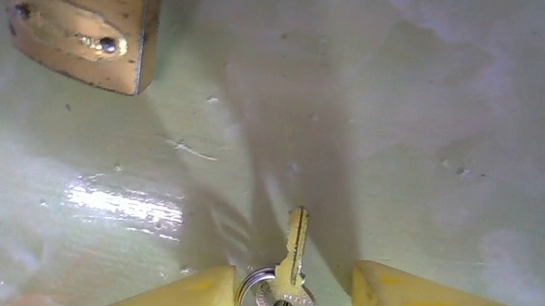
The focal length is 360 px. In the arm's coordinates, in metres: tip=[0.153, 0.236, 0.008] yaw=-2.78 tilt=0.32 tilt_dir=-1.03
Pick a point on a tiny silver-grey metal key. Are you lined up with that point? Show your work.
Tiny silver-grey metal key: pixel (287, 287)
Where the gripper would land: (295, 280)
Offset right in the image ≈ -0.003 m
Offset up in the image ≈ -0.002 m
Image right, in the arm's axes = (cos(yaw), sin(yaw)) = (cos(-2.78), sin(-2.78)) = (-0.935, -0.354)
Image up, in the arm's axes = (-sin(yaw), cos(yaw)) = (0.354, -0.935)
Move = offset right · image right + offset up · image up = -0.003 · (-0.935, -0.354) + (-0.002) · (0.354, -0.935) = (0.002, 0.003) m
Goal = tip + move = (0.153, 0.236) + (0.002, 0.003) = (0.155, 0.239) m
Distance to move = √(0.002² + 0.003²) = 0.004 m
Lined up (within 0.02 m)? 0.004 < 0.02, so yes
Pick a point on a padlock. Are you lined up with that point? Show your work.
Padlock: pixel (84, 2)
Where the gripper would land: (295, 280)
Offset right in the image ≈ -0.037 m
Offset up in the image ≈ 0.066 m
Image right, in the arm's axes = (cos(yaw), sin(yaw)) = (cos(-2.78), sin(-2.78)) = (-0.935, -0.354)
Image up, in the arm's axes = (-sin(yaw), cos(yaw)) = (0.354, -0.935)
Move = offset right · image right + offset up · image up = -0.037 · (-0.935, -0.354) + 0.066 · (0.354, -0.935) = (0.058, -0.049) m
Goal = tip + move = (0.153, 0.236) + (0.058, -0.049) = (0.211, 0.187) m
Distance to move = √(0.058² + (-0.049)²) = 0.076 m
Lined up (within 0.02 m)? 0.076 ≥ 0.02, so no
